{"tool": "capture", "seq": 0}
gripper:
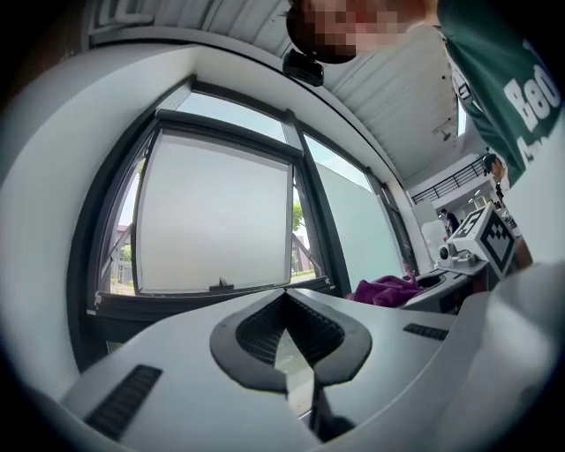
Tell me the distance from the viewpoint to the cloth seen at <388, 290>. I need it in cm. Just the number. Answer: 11.5
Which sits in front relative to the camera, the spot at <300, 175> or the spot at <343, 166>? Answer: spot at <300, 175>
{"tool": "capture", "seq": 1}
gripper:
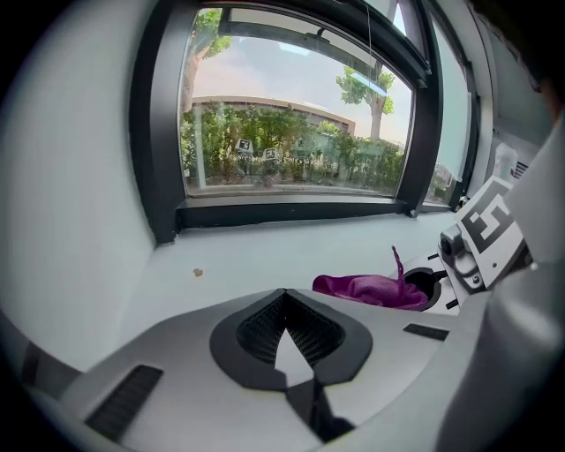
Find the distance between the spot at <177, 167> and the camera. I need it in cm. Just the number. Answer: 23.9
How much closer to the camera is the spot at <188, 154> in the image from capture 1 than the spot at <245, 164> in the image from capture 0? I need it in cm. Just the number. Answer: 43.6
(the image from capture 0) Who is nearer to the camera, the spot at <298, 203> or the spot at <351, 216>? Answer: spot at <298, 203>
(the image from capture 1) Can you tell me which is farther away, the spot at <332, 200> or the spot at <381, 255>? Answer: spot at <332, 200>
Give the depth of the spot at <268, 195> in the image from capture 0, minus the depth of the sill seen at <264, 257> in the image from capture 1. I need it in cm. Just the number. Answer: 52.6
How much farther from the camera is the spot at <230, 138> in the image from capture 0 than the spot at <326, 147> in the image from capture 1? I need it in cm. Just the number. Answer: 20.0
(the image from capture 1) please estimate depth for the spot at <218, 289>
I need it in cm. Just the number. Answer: 16.4
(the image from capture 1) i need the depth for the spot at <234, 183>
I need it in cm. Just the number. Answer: 34.6
